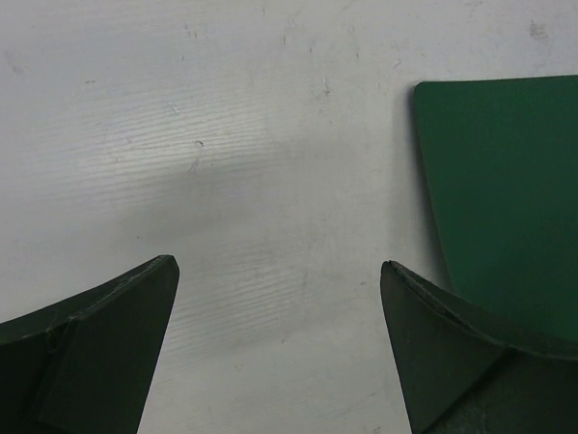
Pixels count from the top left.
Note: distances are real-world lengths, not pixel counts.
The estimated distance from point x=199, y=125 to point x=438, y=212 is 7.6 inches.
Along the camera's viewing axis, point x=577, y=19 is 12.6 inches out.
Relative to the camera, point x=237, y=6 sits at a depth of 9.8 inches.
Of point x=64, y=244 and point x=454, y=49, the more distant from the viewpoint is point x=454, y=49.
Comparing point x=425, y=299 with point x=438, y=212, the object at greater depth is point x=438, y=212.
